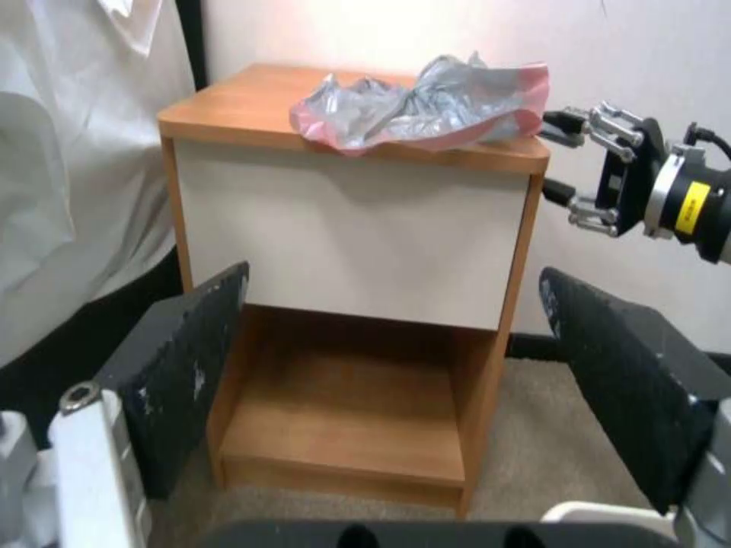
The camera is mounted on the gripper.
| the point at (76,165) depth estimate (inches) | 13.3 |
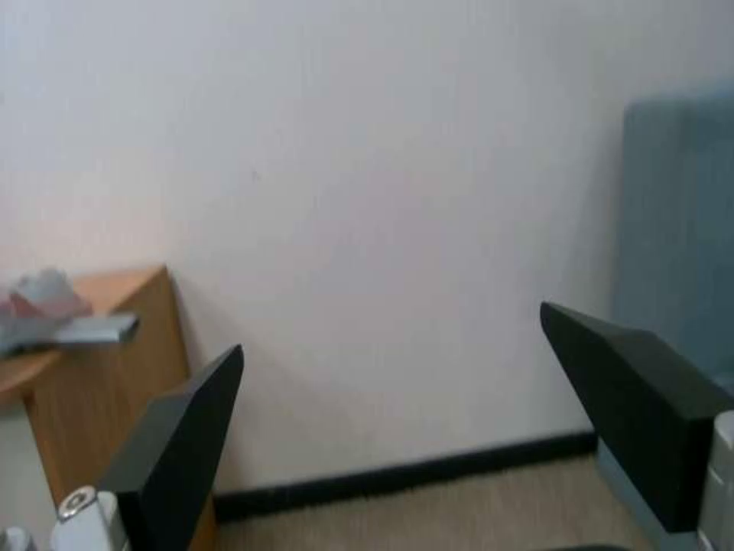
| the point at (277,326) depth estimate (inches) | 27.9 |
